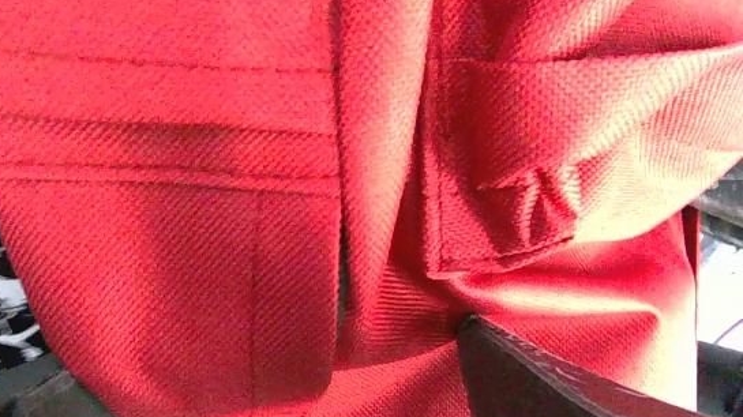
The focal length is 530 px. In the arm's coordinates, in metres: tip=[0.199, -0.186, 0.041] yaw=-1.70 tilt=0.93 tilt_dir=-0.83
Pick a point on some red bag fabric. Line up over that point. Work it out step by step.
Red bag fabric: at (190, 104)
Going straight down, the gripper lands at: (301, 327)
Offset right in the image ≈ -0.049 m
Offset up in the image ≈ 0.056 m
Image right, in the arm's axes = (cos(yaw), sin(yaw)) = (cos(-1.70), sin(-1.70)) = (-0.129, -0.992)
Image up, in the arm's axes = (-sin(yaw), cos(yaw)) = (0.992, -0.129)
Move = offset right · image right + offset up · image up = -0.049 · (-0.129, -0.992) + 0.056 · (0.992, -0.129) = (0.062, 0.041) m
New position = tip + move = (0.199, -0.186) + (0.062, 0.041) = (0.261, -0.145) m
Distance to move = √(0.062² + 0.041²) = 0.074 m
Lined up before moving (within 0.02 m)? 0.074 ≥ 0.02, so no
